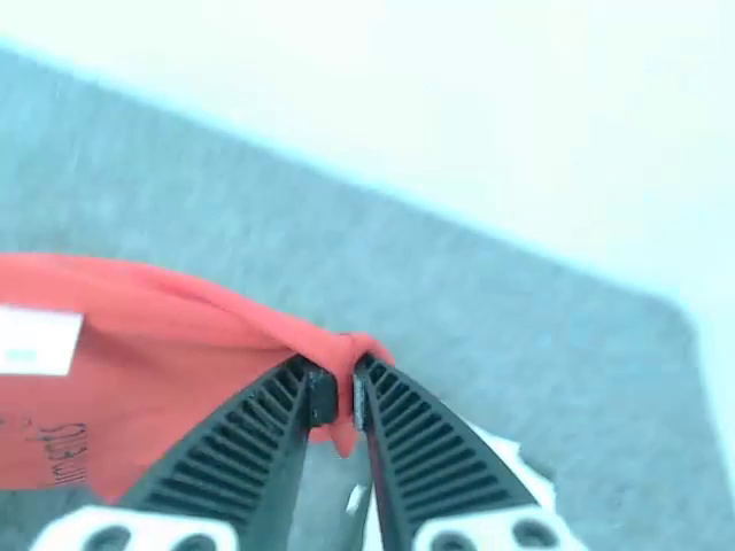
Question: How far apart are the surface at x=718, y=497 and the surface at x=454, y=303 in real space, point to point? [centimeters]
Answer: 30.9

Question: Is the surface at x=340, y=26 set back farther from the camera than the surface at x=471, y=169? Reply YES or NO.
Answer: NO

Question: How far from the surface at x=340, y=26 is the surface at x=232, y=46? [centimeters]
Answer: 10.1

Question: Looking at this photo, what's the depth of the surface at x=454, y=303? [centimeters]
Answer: 49.8

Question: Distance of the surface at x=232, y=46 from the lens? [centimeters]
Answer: 46.2

